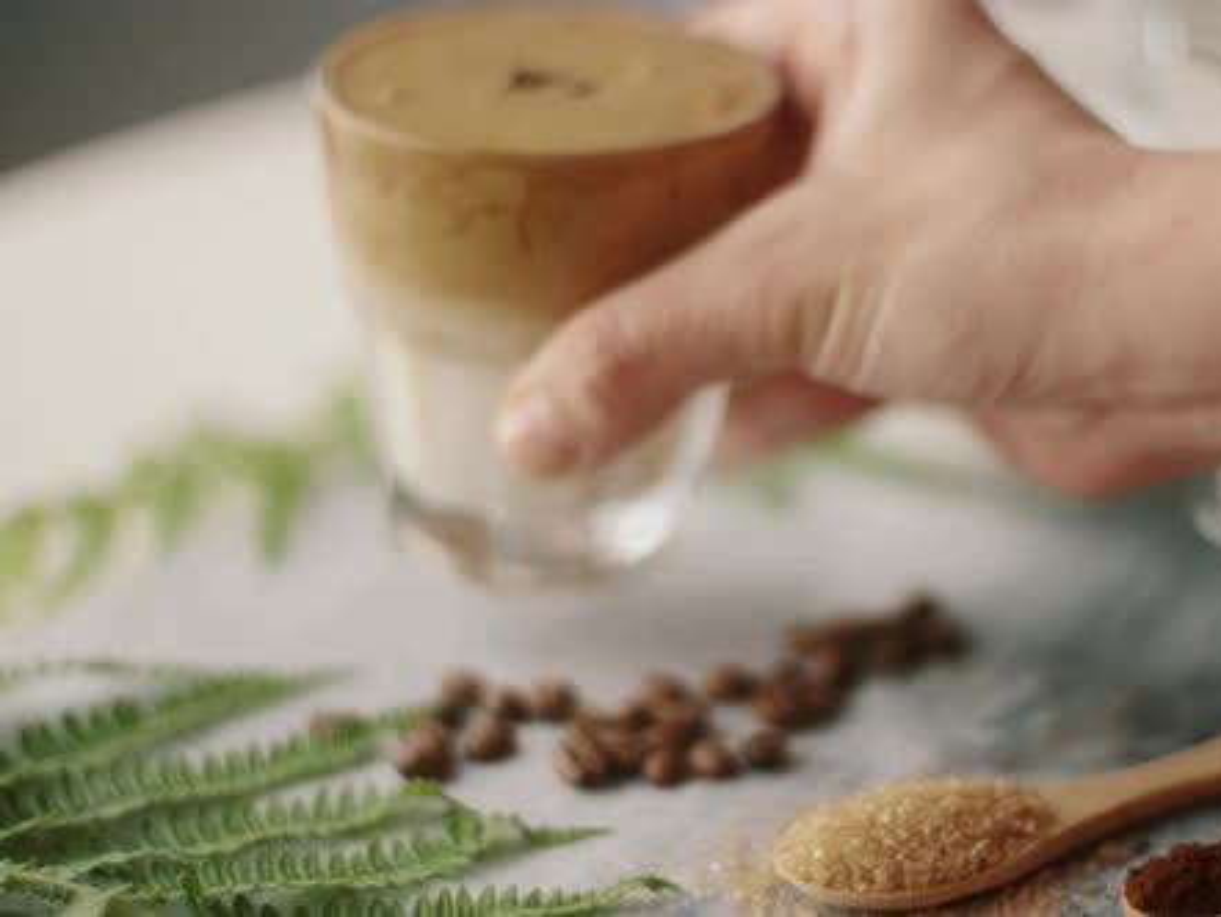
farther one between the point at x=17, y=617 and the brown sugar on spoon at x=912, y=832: The point at x=17, y=617.
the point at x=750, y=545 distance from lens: 65 centimeters.
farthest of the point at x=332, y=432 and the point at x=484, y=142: The point at x=332, y=432.
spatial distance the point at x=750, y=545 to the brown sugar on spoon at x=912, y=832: 15 centimeters.
